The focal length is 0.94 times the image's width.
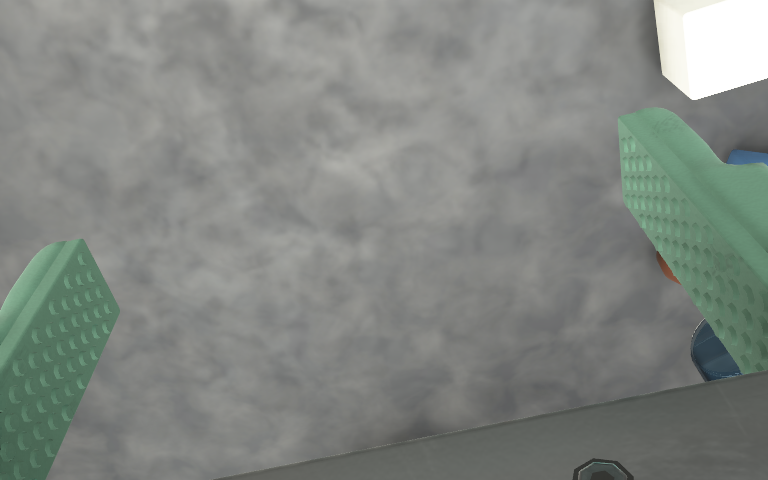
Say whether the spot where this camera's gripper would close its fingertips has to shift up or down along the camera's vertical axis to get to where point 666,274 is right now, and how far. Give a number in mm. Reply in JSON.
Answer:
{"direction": "down", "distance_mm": 32}

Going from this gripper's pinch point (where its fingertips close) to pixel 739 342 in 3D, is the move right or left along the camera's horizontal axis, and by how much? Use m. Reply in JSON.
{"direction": "right", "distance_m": 0.057}

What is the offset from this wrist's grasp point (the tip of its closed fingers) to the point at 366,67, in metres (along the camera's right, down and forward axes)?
(-0.006, -0.118, 0.363)

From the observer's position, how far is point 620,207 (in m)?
0.58

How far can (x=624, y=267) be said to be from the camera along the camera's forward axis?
61.6 centimetres

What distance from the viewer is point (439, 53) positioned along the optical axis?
0.51 metres

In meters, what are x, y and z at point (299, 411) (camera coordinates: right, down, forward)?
(-0.079, 0.161, 0.683)

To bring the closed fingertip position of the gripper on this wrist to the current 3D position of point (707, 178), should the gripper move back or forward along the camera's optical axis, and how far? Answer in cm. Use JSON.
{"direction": "back", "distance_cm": 3.8}

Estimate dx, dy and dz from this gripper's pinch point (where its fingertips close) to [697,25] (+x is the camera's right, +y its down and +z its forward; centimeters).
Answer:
(20.3, -13.0, 30.3)

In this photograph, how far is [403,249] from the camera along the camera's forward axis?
596 millimetres

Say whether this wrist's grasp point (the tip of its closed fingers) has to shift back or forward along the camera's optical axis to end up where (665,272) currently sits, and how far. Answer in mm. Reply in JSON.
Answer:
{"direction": "forward", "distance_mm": 432}

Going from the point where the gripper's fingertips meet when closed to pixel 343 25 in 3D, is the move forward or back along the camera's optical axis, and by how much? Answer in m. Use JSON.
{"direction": "forward", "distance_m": 0.348}

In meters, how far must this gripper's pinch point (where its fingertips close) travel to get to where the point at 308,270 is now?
0.45

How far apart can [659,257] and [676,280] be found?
0.081 feet

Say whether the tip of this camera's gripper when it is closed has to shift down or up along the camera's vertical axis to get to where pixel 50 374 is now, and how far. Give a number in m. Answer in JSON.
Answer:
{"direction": "down", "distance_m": 0.028}

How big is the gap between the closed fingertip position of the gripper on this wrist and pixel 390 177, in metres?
0.41

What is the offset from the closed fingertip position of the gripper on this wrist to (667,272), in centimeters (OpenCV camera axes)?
(23.3, 3.0, 42.9)

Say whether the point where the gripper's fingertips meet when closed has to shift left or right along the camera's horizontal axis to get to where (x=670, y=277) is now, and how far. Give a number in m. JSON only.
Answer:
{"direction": "right", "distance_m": 0.235}
